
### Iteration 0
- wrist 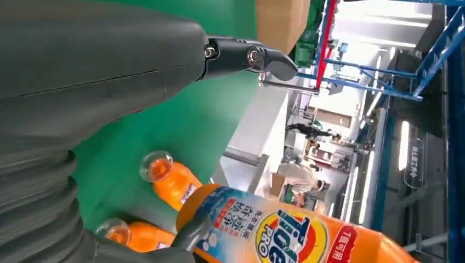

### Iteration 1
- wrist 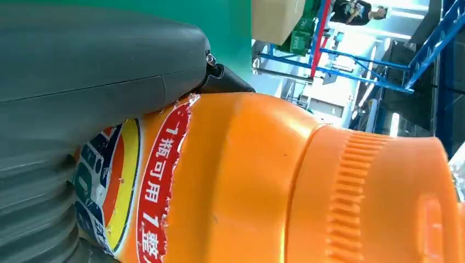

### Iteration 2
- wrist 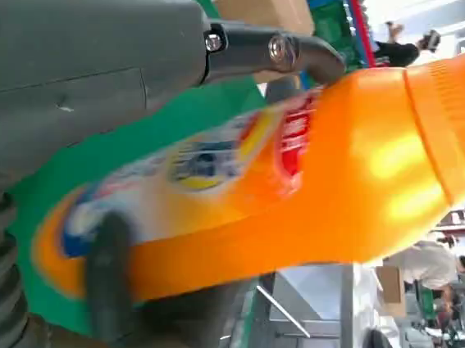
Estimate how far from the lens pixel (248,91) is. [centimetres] About 79.7cm
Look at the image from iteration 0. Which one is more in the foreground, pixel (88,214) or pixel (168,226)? Pixel (88,214)
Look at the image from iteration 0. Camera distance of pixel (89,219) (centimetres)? About 34.9cm
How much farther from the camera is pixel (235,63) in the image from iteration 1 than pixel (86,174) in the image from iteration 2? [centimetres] 34.3cm
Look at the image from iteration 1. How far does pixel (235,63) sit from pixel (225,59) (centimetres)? About 8.6cm
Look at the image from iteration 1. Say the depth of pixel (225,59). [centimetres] About 67.1cm
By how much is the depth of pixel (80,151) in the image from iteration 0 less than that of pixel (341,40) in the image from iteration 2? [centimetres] 195.8cm
